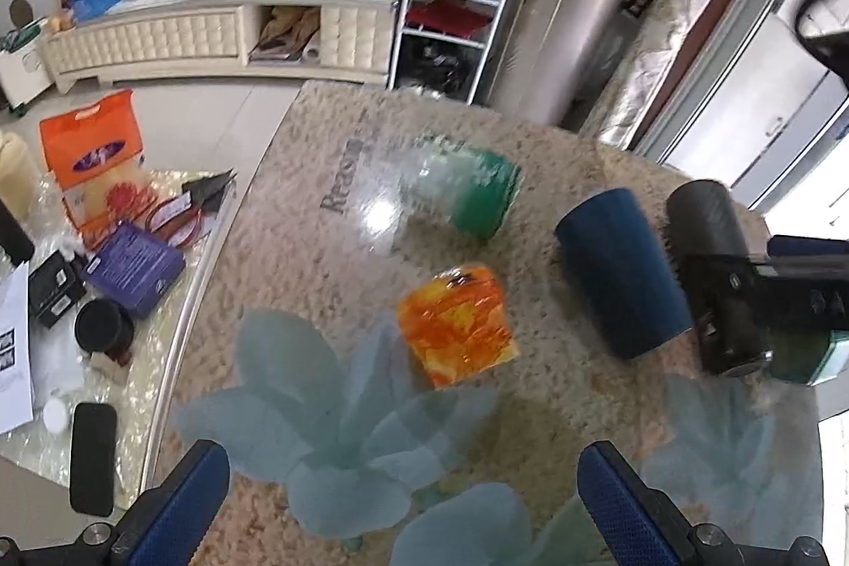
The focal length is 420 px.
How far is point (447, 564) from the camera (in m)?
0.231
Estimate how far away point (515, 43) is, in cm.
131.8
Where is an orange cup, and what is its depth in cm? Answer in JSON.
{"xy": [460, 323], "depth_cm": 23.0}
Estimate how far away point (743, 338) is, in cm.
27.5
